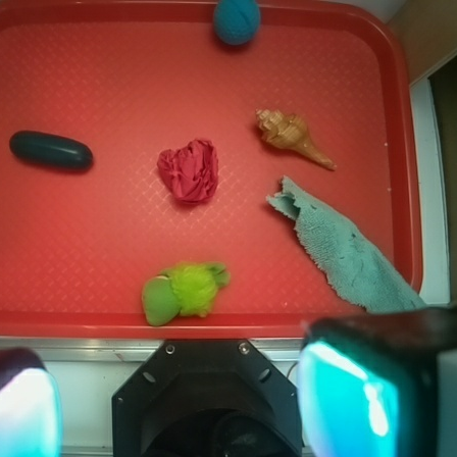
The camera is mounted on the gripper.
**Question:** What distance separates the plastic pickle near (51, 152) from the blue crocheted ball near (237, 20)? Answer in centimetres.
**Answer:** Roughly 19.3 centimetres in a straight line.

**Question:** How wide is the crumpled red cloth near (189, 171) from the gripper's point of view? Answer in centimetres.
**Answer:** It measures about 4.8 centimetres.

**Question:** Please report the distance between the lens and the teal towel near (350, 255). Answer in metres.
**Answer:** About 0.278 metres.

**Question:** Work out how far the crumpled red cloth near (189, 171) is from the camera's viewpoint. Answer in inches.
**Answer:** 10.8 inches, roughly.

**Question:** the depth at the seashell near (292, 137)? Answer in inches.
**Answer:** Approximately 11.2 inches.

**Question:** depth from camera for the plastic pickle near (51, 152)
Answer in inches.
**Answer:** That's 10.8 inches.

